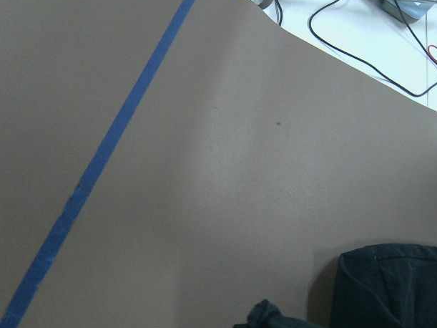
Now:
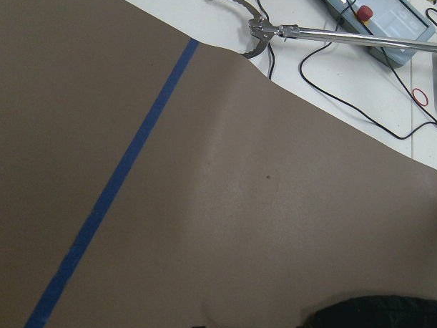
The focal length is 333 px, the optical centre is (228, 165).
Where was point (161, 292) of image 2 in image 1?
[171, 234]
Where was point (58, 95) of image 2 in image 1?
[56, 37]
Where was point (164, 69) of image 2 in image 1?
[166, 13]
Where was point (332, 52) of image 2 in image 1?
[343, 7]
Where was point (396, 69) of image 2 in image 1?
[411, 24]
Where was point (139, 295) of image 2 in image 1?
[148, 237]
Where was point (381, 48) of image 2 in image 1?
[394, 1]
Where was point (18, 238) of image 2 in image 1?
[20, 178]
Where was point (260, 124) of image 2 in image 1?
[269, 70]
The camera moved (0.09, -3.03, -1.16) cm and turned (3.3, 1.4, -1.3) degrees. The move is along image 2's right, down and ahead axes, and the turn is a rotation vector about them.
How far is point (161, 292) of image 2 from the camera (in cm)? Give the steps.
Match in image 1: (171, 234)
Lens distortion: small
With the camera's turn undone = (171, 234) rotated by (-3.3, -1.4, 1.3) degrees = (160, 253)
Parallax in y = 253 - 292 = -39 px
Pixels from centre = 253 - 165 = 88 px
Depth = (focal length * move down - pixels from centre * move ahead) / parallax = (333 * (-3.03) - 88 * (-1.16)) / (-39) = (-1008.99 - (-102.08)) / (-39) = -906.91 / (-39) = 23.3 cm
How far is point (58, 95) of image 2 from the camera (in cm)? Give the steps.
Match in image 1: (56, 37)
Lens distortion: small
With the camera's turn undone = (56, 37) rotated by (-3.3, -1.4, 1.3) degrees = (52, 53)
Parallax in y = 53 - 95 = -42 px
Pixels from centre = 53 - 165 = -112 px
Depth = (focal length * move down - pixels from centre * move ahead) / parallax = (333 * (-3.03) - (-112) * (-1.16)) / (-42) = (-1008.99 - 129.92) / (-42) = -1138.91 / (-42) = 27.1 cm
